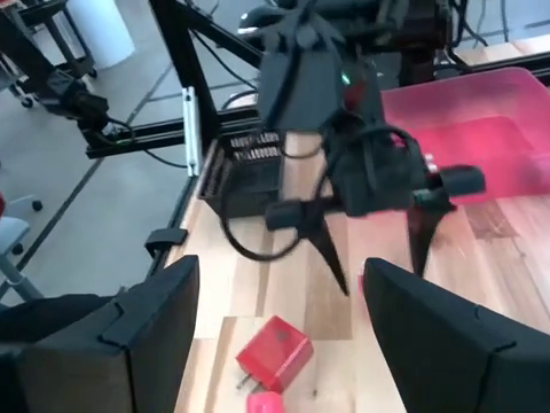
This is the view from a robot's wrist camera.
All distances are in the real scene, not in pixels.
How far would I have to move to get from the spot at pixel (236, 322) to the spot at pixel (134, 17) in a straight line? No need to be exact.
5.1 metres
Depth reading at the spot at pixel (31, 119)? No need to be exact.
3.5 metres
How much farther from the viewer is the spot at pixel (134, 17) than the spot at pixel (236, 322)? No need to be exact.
4.1 metres
